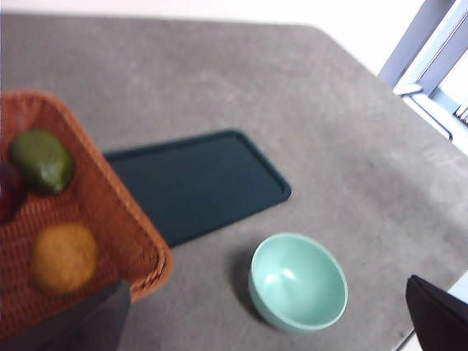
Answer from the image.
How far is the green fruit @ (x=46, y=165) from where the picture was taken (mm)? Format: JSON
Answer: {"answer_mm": 388}
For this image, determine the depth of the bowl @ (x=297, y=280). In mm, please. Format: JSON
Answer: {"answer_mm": 481}
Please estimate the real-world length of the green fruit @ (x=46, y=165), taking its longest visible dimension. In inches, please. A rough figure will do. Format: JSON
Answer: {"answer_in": 3}
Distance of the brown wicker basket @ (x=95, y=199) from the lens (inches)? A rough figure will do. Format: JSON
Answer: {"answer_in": 16}
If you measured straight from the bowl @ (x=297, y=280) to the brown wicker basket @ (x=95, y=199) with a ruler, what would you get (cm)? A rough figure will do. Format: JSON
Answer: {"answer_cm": 26}
